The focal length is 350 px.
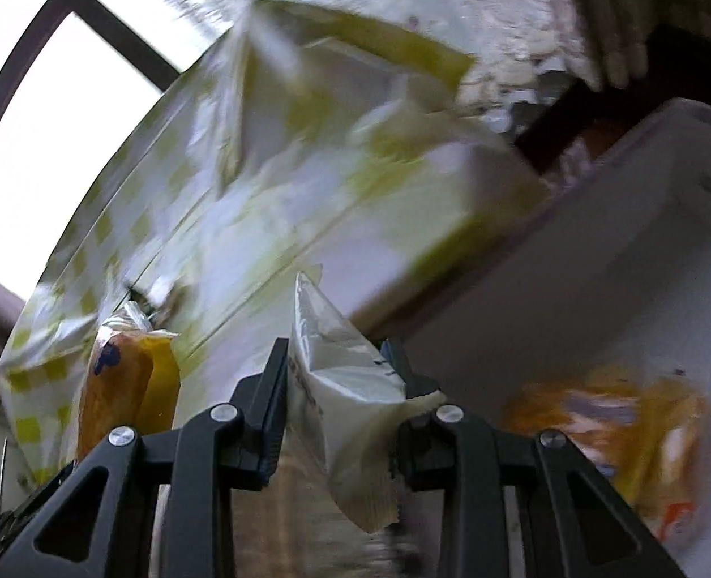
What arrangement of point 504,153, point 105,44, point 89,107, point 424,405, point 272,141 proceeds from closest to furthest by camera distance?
point 424,405
point 504,153
point 272,141
point 105,44
point 89,107

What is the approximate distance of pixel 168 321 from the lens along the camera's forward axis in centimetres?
33.7

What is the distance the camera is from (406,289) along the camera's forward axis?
0.627 feet

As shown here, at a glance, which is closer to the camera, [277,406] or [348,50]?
[277,406]

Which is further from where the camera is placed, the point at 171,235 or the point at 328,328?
the point at 171,235

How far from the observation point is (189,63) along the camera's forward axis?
0.615 metres

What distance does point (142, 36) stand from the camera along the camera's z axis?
0.526 metres

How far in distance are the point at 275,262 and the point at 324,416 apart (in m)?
0.196

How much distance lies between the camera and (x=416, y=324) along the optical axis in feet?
0.672

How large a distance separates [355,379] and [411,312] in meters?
0.114

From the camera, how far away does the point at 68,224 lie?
0.597 m

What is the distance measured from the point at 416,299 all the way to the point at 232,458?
0.145m

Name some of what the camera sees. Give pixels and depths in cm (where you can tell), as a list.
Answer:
- pale cream snack packet [345, 405]: 8.5 cm
- white bin [645, 275]

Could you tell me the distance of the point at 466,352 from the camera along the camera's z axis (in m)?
0.238

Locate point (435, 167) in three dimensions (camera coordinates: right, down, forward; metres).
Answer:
(0.051, -0.076, 0.206)

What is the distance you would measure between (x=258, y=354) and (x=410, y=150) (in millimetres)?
172

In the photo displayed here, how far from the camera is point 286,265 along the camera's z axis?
0.845ft

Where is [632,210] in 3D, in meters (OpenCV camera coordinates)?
(0.206, -0.052, 0.193)
